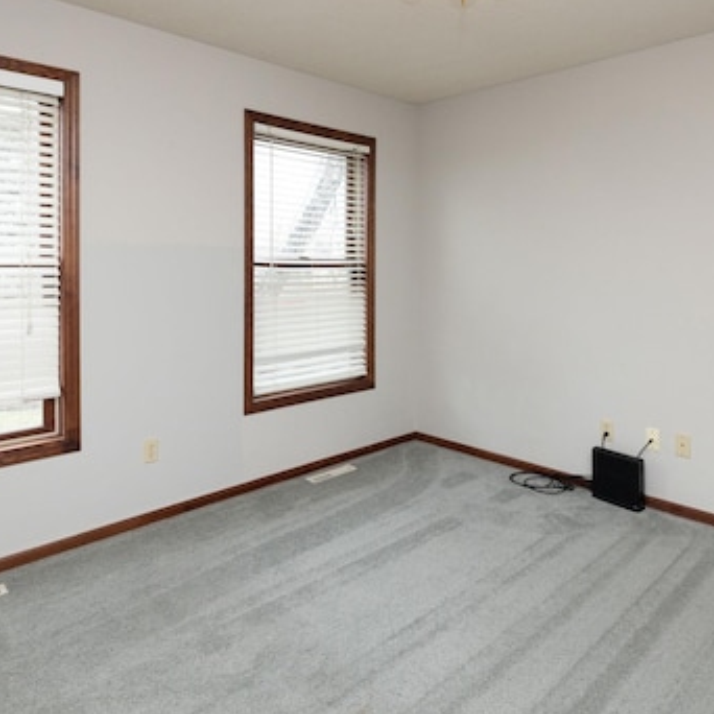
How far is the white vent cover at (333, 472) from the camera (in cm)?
387.5
